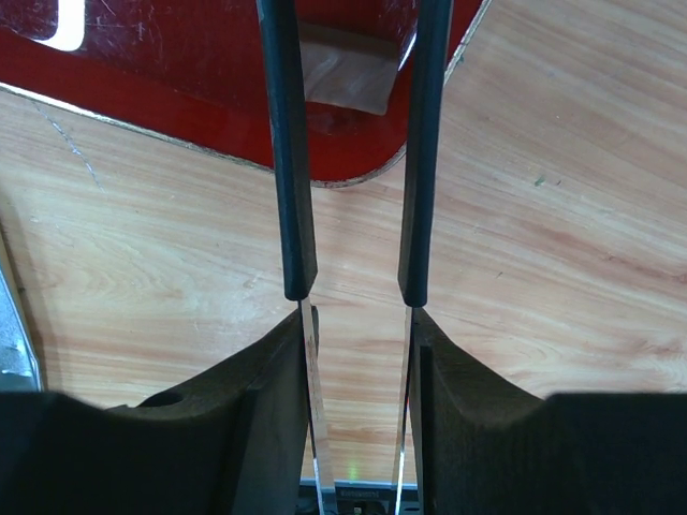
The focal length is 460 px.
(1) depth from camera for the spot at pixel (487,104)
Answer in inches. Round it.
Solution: Roughly 7 inches.
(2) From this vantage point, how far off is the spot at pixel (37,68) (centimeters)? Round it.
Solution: Roughly 14 centimeters.
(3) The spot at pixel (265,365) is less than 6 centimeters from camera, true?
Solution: No.
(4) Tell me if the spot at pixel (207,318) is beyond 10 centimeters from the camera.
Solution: Yes.
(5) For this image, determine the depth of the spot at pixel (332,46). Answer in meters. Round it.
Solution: Roughly 0.14 meters.
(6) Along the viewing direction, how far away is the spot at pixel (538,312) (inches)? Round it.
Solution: Roughly 10 inches.
